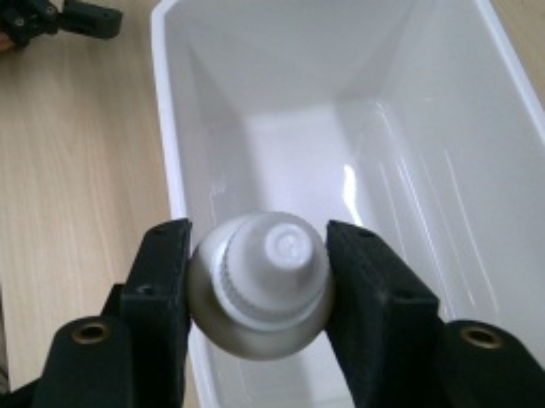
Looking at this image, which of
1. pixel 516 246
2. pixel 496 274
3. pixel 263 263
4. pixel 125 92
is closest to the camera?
pixel 263 263

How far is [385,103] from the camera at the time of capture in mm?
379

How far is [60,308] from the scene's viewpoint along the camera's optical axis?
1.025ft

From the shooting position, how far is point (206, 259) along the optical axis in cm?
9.0

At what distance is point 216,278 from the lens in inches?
3.43

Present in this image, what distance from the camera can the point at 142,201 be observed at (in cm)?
34.8

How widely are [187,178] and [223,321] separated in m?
0.139

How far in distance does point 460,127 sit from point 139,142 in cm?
23.0

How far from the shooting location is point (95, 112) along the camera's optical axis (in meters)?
0.377

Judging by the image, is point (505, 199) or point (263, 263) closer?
point (263, 263)

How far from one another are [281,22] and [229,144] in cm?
10.7

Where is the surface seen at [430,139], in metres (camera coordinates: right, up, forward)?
(0.108, 0.044, 0.342)

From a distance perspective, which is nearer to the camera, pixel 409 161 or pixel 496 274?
pixel 496 274

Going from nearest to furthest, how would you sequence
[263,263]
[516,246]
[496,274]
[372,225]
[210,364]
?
[263,263], [210,364], [516,246], [496,274], [372,225]

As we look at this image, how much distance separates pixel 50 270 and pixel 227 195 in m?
0.143

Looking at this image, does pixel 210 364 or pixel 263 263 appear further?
pixel 210 364

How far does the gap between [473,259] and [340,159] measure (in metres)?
0.116

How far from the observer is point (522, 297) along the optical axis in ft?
0.897

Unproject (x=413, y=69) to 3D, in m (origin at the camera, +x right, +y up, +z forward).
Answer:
(0.095, 0.092, 0.337)

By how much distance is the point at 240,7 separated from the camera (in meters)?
0.271

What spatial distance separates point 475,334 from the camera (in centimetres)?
7.4

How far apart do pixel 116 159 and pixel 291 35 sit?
0.165 m

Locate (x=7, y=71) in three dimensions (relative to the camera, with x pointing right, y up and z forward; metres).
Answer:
(-0.235, 0.118, 0.388)
